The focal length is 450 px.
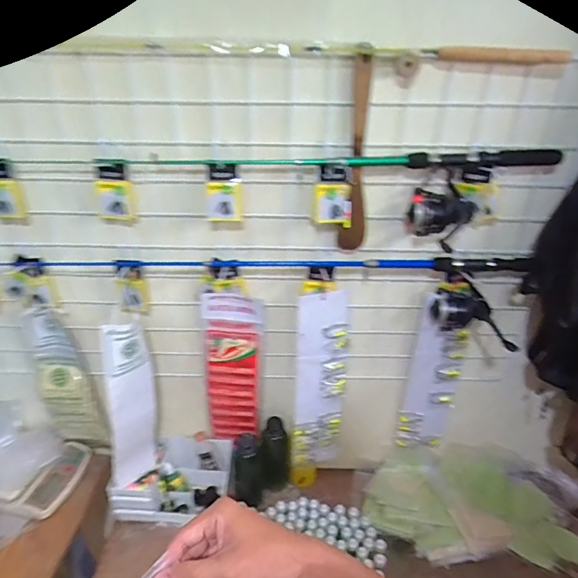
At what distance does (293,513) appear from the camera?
0.907 meters

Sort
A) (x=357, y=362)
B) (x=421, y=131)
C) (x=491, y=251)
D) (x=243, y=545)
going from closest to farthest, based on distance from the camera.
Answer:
1. (x=243, y=545)
2. (x=421, y=131)
3. (x=491, y=251)
4. (x=357, y=362)

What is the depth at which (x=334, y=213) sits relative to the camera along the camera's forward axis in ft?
2.337

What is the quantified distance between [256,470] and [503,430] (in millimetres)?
549

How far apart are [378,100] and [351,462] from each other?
774 mm

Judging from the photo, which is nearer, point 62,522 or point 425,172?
point 425,172

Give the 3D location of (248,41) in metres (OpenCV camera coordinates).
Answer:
(-0.056, -0.342, 0.617)

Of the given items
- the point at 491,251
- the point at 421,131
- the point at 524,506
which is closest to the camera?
the point at 421,131

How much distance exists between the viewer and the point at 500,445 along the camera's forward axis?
1.003 meters

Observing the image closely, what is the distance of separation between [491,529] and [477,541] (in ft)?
0.141

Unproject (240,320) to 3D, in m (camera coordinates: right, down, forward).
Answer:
(-0.089, 0.058, 0.823)

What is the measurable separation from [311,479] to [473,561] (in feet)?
1.156

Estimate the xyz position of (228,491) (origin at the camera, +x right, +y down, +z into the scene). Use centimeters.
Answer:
(-13.1, 43.6, 95.9)

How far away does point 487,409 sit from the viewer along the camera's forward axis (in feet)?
3.104

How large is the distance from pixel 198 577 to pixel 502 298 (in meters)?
0.690

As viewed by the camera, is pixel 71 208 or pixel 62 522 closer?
pixel 71 208

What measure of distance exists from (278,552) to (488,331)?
0.592 meters

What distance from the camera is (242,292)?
79.5 centimetres

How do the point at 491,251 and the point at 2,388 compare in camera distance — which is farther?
the point at 2,388

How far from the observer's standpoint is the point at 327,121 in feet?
2.188

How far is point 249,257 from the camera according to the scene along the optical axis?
77.1 centimetres

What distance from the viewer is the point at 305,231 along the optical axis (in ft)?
2.480

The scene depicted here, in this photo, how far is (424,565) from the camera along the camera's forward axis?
0.859m
